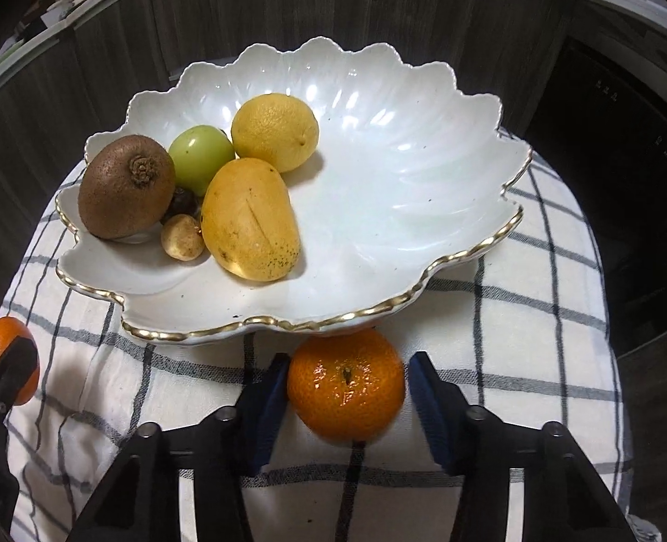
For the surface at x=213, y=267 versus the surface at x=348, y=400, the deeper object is the surface at x=213, y=267.
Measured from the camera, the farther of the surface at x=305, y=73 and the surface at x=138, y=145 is the surface at x=305, y=73.
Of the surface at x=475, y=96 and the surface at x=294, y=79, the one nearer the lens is the surface at x=475, y=96.
